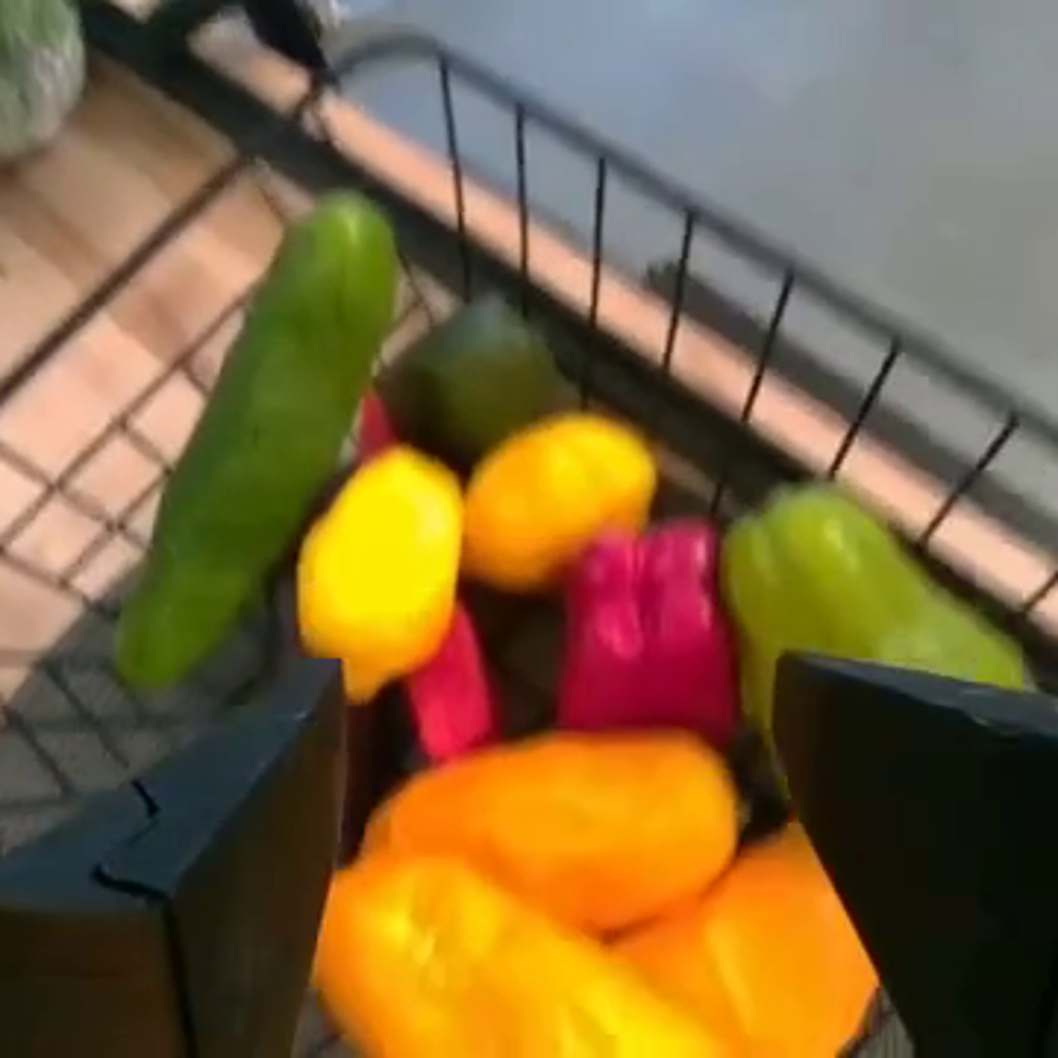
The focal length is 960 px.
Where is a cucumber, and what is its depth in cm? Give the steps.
Position in the image: (254, 471)
Edge pixels: (152, 690), (375, 206)
Size in pixels = √((375 - 152)² + (690 - 206)²) = 533 px
Real size ≈ 16.4 cm
Distance = focal length × real size / size in pixels = 960 × 16.4 / 533 = 29.5 cm
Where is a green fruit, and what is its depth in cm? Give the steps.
Position in the image: (474, 383)
Edge pixels: (396, 430), (539, 341)
Size in pixels = √((539 - 396)² + (430 - 341)²) = 168 px
Real size ≈ 5.4 cm
Distance = focal length × real size / size in pixels = 960 × 5.4 / 168 = 30.9 cm
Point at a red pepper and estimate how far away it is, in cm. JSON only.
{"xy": [448, 689], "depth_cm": 29.8}
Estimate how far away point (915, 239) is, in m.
1.299
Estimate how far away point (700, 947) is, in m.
0.246
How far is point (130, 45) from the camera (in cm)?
43.5
